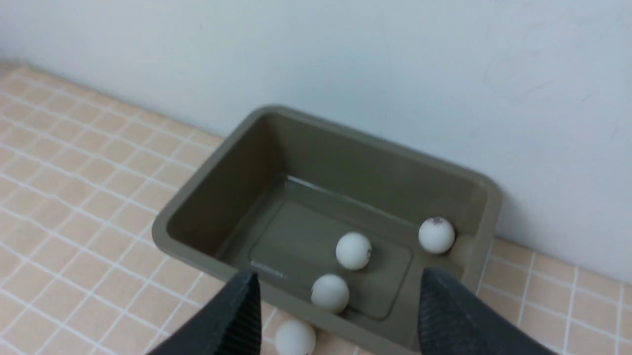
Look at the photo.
pixel 427,234 z distance from camera: 20.0 inches
pixel 115,232 z distance from camera: 21.3 inches
pixel 511,17 z distance from camera: 14.4 inches
pixel 304,143 z distance from camera: 21.7 inches
pixel 25,82 z distance from camera: 28.3 inches
pixel 590,277 z distance from camera: 20.2 inches
